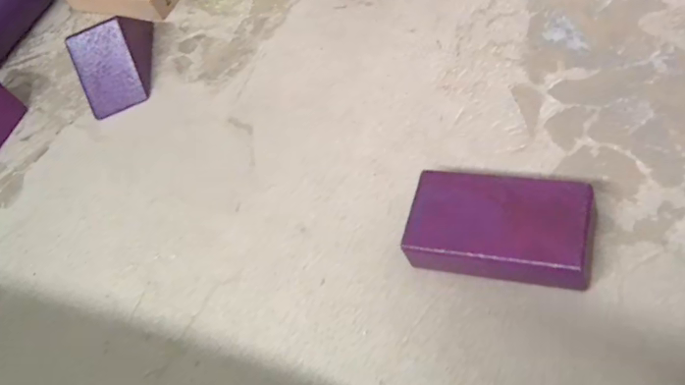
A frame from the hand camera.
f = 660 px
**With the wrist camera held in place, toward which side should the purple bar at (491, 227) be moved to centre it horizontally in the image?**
Left

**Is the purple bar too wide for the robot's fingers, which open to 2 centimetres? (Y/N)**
Y

